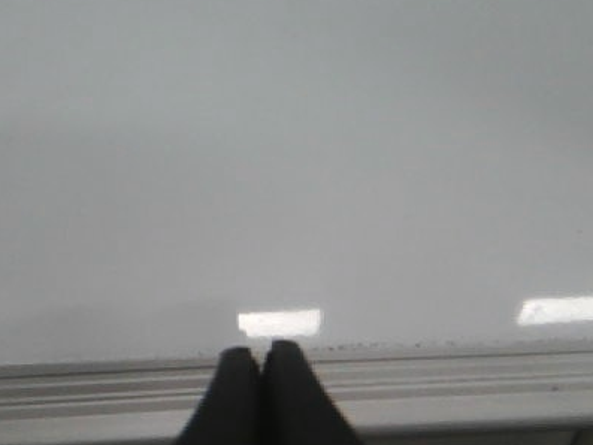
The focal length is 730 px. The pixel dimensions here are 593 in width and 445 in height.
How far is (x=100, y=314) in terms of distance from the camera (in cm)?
18.0

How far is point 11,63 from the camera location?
0.586ft

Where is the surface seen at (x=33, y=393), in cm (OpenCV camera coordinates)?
(-6.2, 4.0, 17.1)

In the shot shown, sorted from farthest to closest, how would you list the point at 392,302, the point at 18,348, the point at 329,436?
the point at 392,302 → the point at 18,348 → the point at 329,436

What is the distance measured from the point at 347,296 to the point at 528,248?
53 mm

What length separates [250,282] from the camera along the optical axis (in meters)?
0.189

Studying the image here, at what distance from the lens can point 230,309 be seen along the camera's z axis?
0.187m

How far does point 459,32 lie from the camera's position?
0.202 m

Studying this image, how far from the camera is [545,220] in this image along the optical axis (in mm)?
207

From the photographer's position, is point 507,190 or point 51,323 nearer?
point 51,323

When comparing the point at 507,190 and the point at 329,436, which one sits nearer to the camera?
the point at 329,436

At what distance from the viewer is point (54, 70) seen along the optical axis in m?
0.181

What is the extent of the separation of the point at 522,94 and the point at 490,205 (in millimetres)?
32

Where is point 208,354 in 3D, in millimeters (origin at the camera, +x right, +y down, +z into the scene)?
(-22, 33, 181)

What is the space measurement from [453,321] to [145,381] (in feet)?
0.267

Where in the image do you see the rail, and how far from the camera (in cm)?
[454, 390], 18.3 cm

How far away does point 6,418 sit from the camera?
16.9 cm

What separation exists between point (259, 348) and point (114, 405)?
0.124ft
